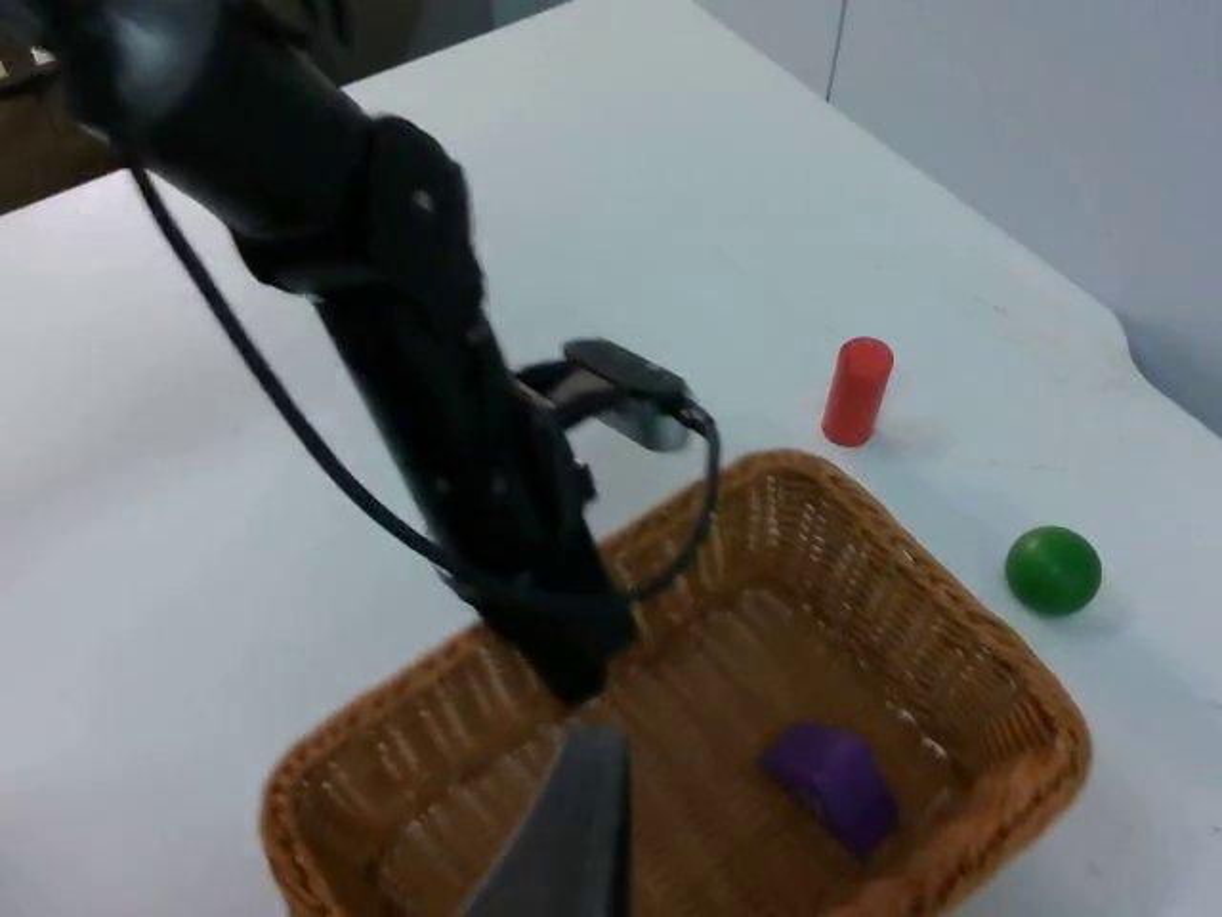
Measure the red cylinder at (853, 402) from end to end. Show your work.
Physical size ~ 6.4 cm
Endpoints: (842, 443), (871, 339)
Size in pixels = sqrt((871 - 842)**2 + (443 - 339)**2) = 108 px
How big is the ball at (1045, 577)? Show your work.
Physical size ~ 4.4 cm
Endpoints: (1021, 602), (1085, 538)
Size in pixels = sqrt((1085 - 1021)**2 + (602 - 538)**2) = 91 px
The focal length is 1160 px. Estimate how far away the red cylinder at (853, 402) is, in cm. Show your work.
Distance from the camera = focal length * physical size / size in pixels = 1160 * 6.4 / 108 = 68.7 cm
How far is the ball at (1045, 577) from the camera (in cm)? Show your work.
Distance from the camera = focal length * physical size / size in pixels = 1160 * 4.4 / 91 = 56.1 cm
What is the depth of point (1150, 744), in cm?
55.8
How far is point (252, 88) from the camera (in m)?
0.318
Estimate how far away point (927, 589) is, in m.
0.521
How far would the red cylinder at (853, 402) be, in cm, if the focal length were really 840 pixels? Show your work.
Distance from the camera = focal length * physical size / size in pixels = 840 * 6.4 / 108 = 49.8 cm
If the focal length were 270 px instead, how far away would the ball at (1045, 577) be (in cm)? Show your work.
Distance from the camera = focal length * physical size / size in pixels = 270 * 4.4 / 91 = 13.1 cm
